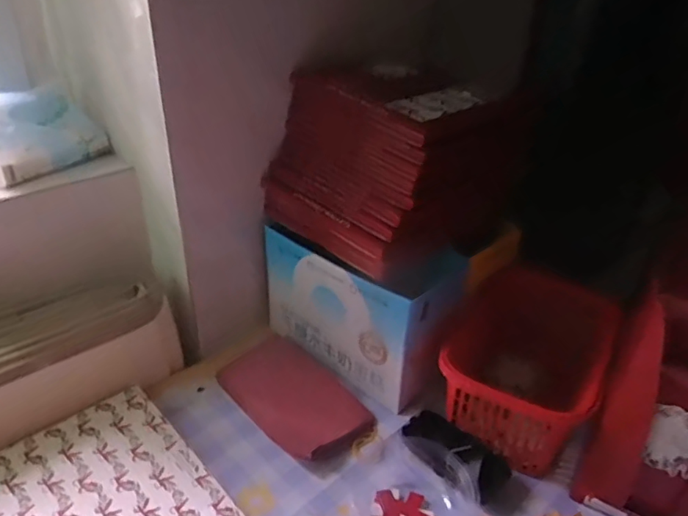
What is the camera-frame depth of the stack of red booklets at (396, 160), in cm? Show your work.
Edge pixels: (263, 173), (516, 172)
True size parallel to the image plane ≈ 29.0 cm
Size in pixels = √((516 − 263)² + (173 − 172)²) = 253 px
Focal length ≈ 550 px
Distance from the camera = focal length × true size / size in pixels = 550 × 29.0 / 253 = 63.0 cm
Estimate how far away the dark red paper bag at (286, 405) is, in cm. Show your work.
Edge pixels: (249, 350), (344, 450)
True size parallel to the image plane ≈ 16.4 cm
Size in pixels = √((344 − 249)² + (450 − 350)²) = 138 px
Distance from the camera = focal length × true size / size in pixels = 550 × 16.4 / 138 = 65.4 cm
